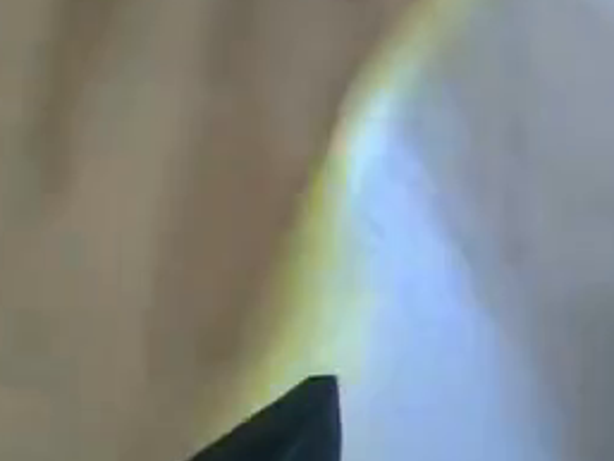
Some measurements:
Point (89, 106) has a depth from the camera of 26 cm.
Measured point to point, point (89, 106) and point (605, 182) are 19 cm apart.
Point (29, 402) lies at roughly 22 cm from the camera.
From the camera's viewpoint, the closer of point (182, 134) and point (605, 182) is point (182, 134).
